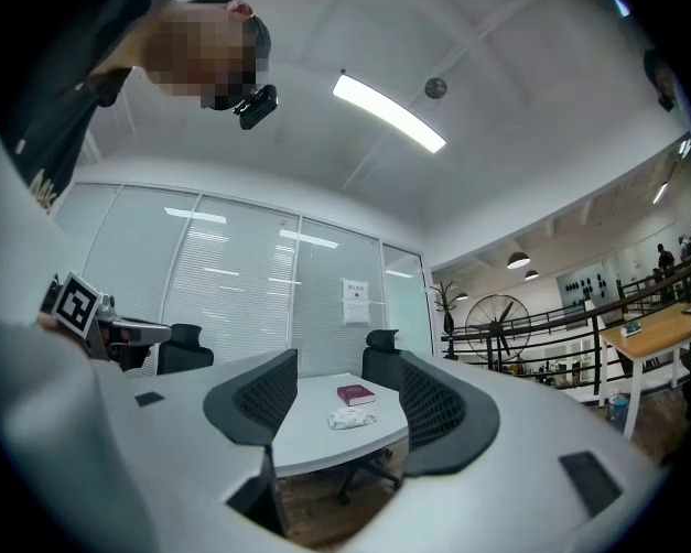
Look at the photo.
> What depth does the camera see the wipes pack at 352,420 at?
0.57 metres
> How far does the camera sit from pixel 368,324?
1.76 metres
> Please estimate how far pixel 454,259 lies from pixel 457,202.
0.94 metres
